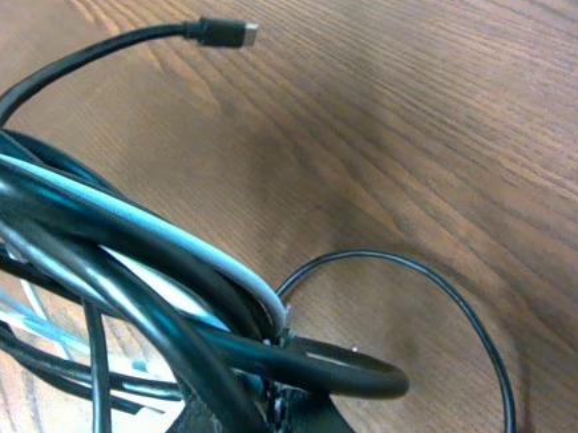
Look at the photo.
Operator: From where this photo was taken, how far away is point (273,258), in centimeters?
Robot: It's about 29.0 cm away.
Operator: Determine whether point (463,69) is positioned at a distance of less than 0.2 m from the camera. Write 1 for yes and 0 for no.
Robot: 0
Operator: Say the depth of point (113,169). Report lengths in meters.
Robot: About 0.355 m.
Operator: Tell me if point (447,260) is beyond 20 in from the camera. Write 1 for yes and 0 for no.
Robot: 0
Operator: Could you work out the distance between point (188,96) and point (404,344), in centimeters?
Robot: My estimate is 26.6 cm.
